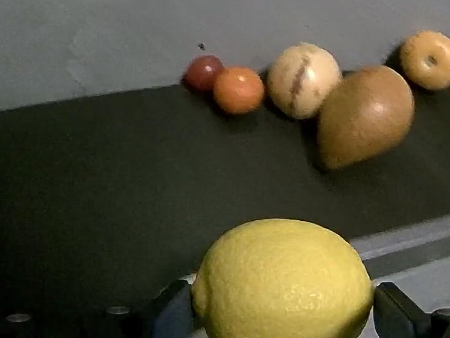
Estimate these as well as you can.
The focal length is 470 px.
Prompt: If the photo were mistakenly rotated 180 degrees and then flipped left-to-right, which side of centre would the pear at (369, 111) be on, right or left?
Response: right

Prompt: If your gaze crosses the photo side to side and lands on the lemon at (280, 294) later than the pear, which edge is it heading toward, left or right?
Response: left

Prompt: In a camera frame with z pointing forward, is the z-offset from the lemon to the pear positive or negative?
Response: positive

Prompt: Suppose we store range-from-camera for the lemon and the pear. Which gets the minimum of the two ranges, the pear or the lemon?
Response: the lemon

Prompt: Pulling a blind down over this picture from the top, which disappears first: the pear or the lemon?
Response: the pear

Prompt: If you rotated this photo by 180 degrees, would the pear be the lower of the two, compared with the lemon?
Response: yes

